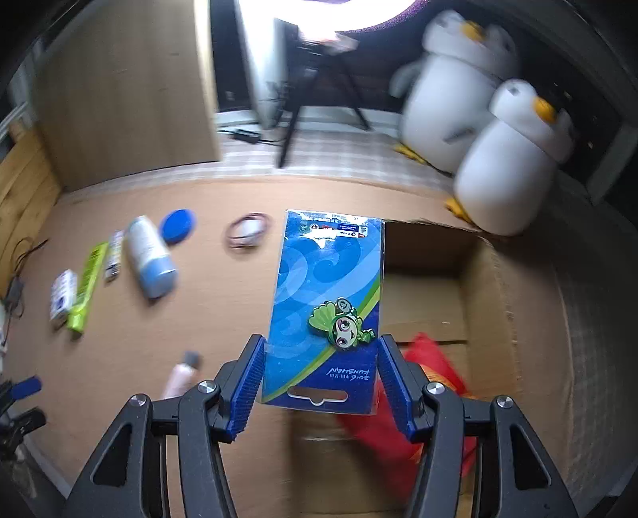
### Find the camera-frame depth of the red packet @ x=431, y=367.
Looks like 16.5cm.

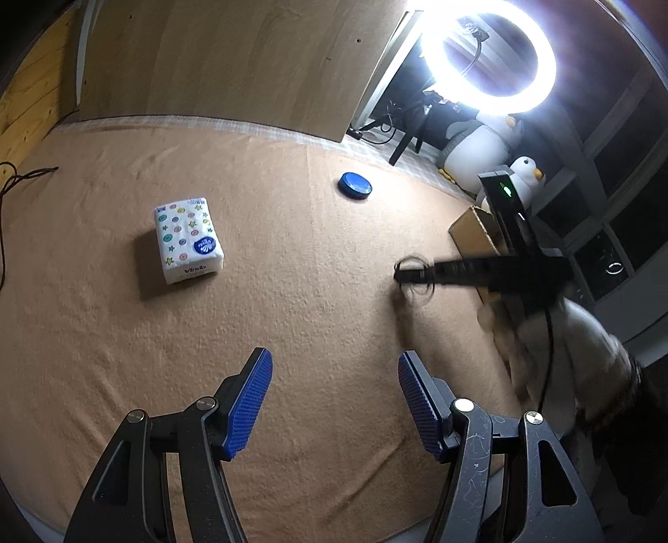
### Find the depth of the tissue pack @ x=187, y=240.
Looks like 18.6cm.

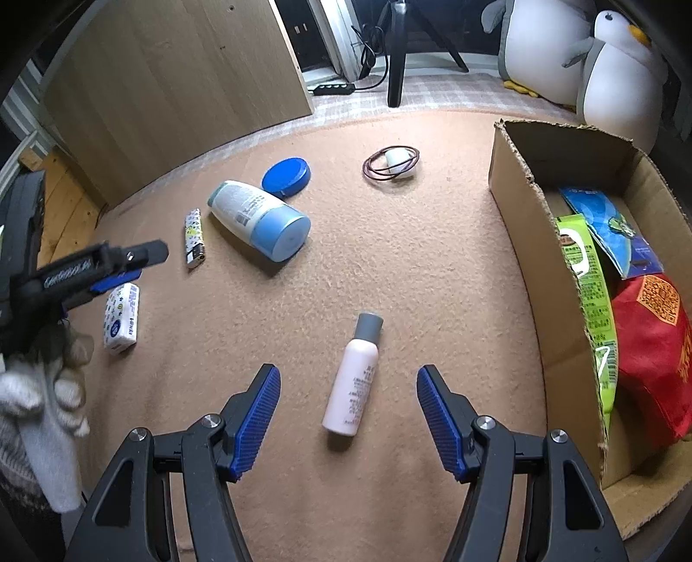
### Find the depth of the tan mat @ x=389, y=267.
Looks like 18.2cm.

